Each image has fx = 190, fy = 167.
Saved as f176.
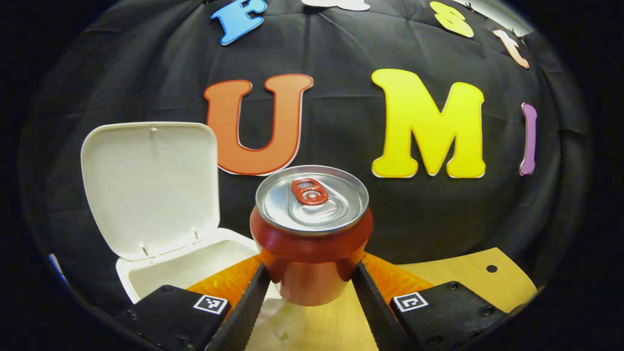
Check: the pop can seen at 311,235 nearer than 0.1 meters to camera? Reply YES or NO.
YES

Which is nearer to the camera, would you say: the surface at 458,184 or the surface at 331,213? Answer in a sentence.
For the surface at 458,184 versus the surface at 331,213, closer to the camera is the surface at 331,213.

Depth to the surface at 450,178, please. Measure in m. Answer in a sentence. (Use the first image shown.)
The camera is separated from the surface at 450,178 by 0.384 meters.

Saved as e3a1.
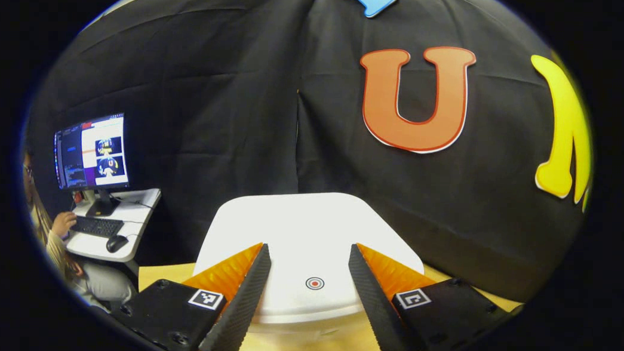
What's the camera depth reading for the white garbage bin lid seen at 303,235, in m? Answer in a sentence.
Seen from the camera, the white garbage bin lid seen at 303,235 lies at a depth of 0.184 meters.

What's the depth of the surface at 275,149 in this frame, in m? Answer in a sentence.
Along the camera's viewing axis, the surface at 275,149 is 0.687 meters out.

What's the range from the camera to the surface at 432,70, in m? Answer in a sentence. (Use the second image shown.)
Along the camera's viewing axis, the surface at 432,70 is 0.285 meters out.

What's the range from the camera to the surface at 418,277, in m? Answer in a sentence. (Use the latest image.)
The picture puts the surface at 418,277 at a depth of 0.087 meters.

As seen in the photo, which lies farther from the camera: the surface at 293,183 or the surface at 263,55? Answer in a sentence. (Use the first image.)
Of the pair the surface at 293,183 and the surface at 263,55, the one farther out is the surface at 263,55.

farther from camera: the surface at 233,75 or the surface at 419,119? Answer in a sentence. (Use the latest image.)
For the surface at 233,75 versus the surface at 419,119, the deeper object is the surface at 233,75.

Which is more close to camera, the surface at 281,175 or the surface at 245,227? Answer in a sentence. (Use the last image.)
Comparing how far the surface at 281,175 and the surface at 245,227 are from the camera, the nearer is the surface at 245,227.

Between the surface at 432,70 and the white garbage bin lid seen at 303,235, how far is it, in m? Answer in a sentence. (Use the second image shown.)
The white garbage bin lid seen at 303,235 and the surface at 432,70 sit about 0.427 meters from each other.

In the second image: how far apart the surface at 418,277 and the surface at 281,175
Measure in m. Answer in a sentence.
As the crow flies, the surface at 418,277 to the surface at 281,175 is 0.661 meters.

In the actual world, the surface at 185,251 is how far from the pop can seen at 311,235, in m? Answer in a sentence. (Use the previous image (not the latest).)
From the surface at 185,251 to the pop can seen at 311,235 it is 0.240 meters.

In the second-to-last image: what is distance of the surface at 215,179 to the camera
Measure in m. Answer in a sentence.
Relative to the camera, the surface at 215,179 sits at a depth of 0.255 meters.

